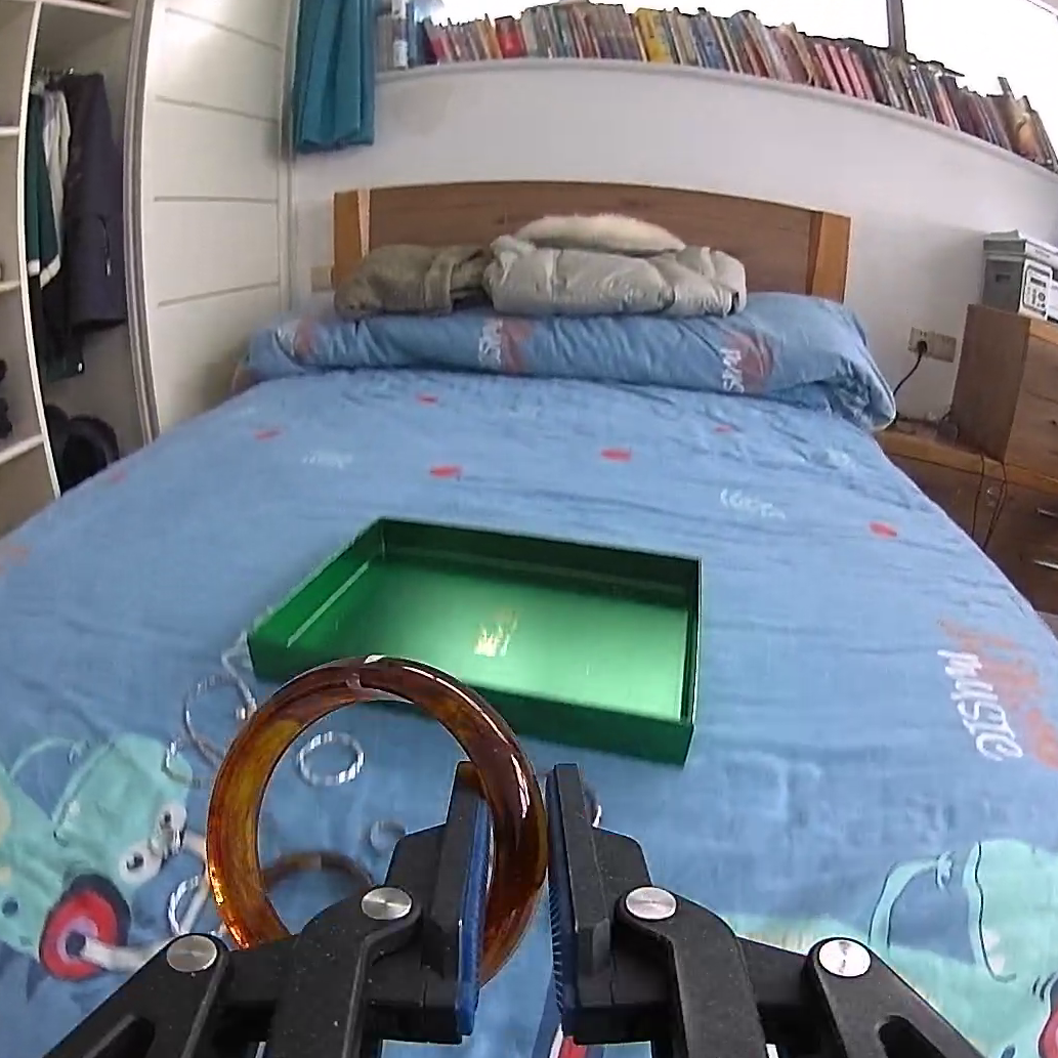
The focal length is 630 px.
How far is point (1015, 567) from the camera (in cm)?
142.5
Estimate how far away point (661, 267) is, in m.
1.278
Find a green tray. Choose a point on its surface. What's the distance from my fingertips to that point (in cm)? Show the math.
Where the fingertips would meet: at (523, 790), depth ≈ 12.9 cm
Green tray: at (574, 640), depth ≈ 47.2 cm
Ahead = object depth − fingertip depth = 47.2 − 12.9 = 34.3 cm
Right of the fingertips ≈ 4.1 cm
Down from the fingertips ≈ -1.8 cm
Distance = √(ahead² + right² + down²) = √(34.3² + 4.1² + (-1.8)²) = 34.6 cm
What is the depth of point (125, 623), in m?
0.482
